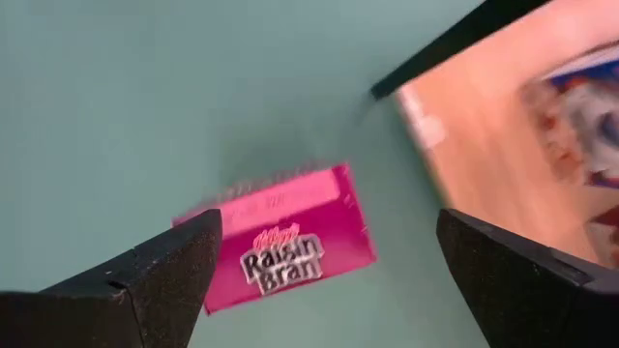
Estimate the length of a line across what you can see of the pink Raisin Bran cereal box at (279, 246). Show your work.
Actual span ≈ 4.0 cm
Endpoints: (262, 189), (293, 288)
Span in pixels = sqrt((293 - 262)^2 + (288 - 189)^2) = 104 px
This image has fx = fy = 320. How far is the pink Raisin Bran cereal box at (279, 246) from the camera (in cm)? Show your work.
Depth = focal length * actual span / span in pixels = 320 * 4.0 / 104 = 12.3 cm
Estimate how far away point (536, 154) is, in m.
0.208
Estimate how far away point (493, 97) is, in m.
0.203
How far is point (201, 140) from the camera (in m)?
0.234
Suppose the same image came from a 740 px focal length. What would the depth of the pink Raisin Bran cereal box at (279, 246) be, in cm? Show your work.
Depth = focal length * actual span / span in pixels = 740 * 4.0 / 104 = 28.5 cm
